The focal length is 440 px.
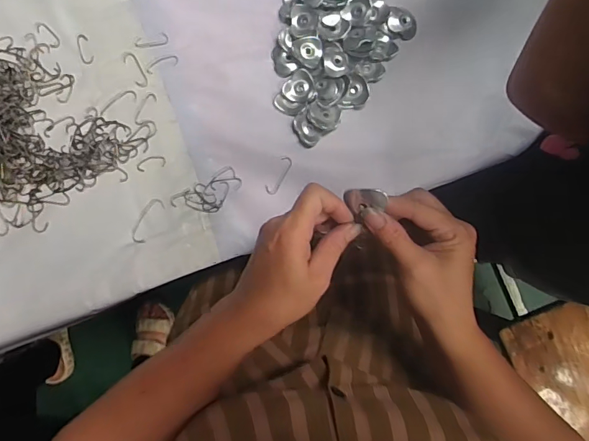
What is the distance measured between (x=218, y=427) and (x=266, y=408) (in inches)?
1.36

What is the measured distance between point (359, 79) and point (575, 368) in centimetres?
53.2

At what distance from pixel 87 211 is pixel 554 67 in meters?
0.433

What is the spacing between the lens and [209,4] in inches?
18.43

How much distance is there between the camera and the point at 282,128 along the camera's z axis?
47.2 centimetres

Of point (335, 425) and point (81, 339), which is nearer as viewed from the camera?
point (335, 425)

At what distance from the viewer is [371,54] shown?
46.6 cm

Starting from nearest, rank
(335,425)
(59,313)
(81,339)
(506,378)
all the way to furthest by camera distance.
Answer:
(335,425) < (506,378) < (59,313) < (81,339)

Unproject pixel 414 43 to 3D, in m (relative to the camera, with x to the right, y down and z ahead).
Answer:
(0.136, -0.204, 0.484)

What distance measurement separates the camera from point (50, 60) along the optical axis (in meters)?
0.457

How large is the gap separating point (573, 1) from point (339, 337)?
0.345 metres

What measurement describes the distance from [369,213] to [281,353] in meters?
0.174

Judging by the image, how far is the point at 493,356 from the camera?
36.3cm

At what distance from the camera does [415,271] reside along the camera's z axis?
330mm

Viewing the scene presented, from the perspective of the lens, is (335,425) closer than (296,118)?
Yes

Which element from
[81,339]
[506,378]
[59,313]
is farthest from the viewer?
[81,339]

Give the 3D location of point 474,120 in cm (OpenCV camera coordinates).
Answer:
(19.8, -11.3, 47.9)

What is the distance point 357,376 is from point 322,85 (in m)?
0.291

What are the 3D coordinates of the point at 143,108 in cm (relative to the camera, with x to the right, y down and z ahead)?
(-16.7, -12.5, 46.4)

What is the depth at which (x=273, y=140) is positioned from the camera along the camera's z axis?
1.551 feet

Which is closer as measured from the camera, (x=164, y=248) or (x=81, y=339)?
(x=164, y=248)

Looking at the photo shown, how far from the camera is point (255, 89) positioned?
0.470m

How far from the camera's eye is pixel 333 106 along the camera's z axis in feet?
1.538
